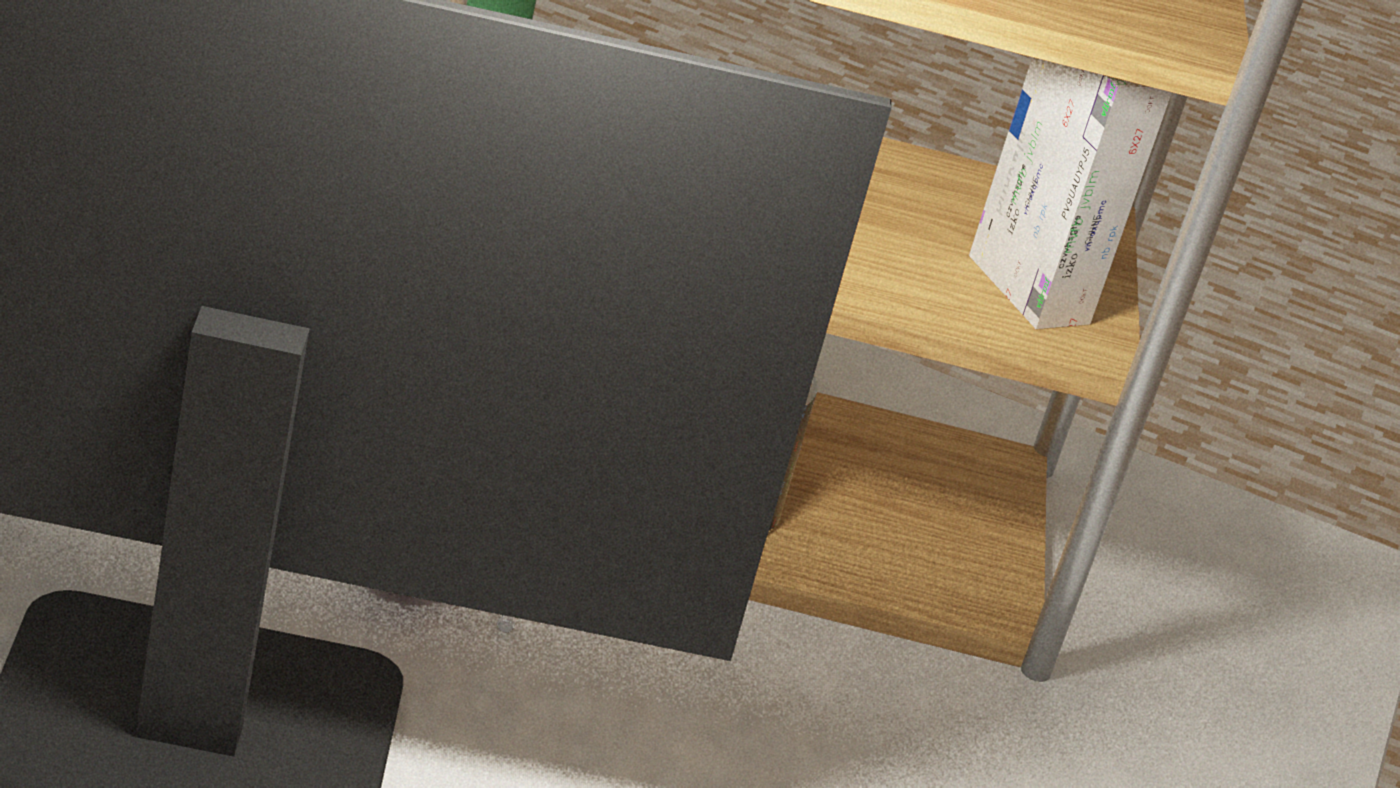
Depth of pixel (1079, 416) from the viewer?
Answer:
It's roughly 10.5ft from the lens.
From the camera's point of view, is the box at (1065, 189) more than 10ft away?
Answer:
no
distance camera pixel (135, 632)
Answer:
About 5.2ft from the camera.
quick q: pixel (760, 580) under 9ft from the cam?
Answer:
yes
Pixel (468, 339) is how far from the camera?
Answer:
That's 4.6ft.
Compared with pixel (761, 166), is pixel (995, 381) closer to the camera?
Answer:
no
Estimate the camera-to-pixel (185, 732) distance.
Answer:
About 5.0ft from the camera.
